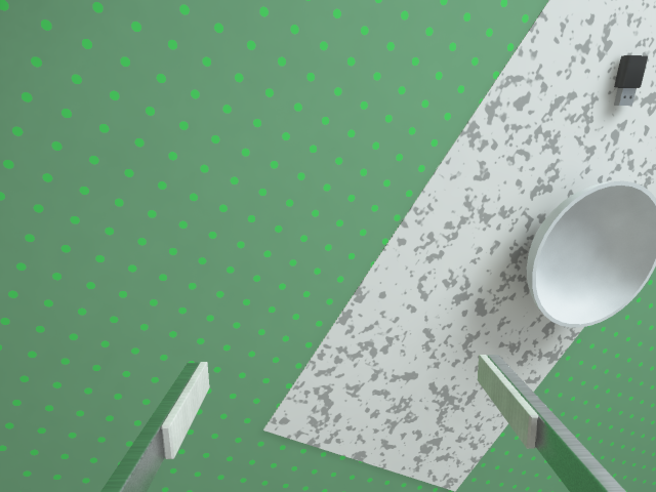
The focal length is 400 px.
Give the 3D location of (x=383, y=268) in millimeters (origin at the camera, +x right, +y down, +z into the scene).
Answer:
(40, 16, 289)

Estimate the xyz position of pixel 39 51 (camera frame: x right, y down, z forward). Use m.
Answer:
(-0.144, -0.097, 0.202)

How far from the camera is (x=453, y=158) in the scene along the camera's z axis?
0.28m

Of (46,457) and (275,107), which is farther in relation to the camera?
(46,457)

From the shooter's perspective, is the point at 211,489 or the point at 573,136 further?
the point at 211,489

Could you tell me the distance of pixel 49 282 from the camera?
23.8 centimetres

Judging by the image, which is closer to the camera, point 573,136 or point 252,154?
point 252,154

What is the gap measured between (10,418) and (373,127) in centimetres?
29.8

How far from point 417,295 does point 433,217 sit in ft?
0.20

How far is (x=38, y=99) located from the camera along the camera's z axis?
20.8 cm

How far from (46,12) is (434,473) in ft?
1.44

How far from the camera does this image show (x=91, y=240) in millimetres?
236

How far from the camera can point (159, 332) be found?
0.27 metres

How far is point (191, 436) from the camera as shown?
0.975ft

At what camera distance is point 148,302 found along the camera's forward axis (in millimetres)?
257

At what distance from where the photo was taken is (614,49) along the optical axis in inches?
10.93

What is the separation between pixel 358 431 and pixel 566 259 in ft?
0.72
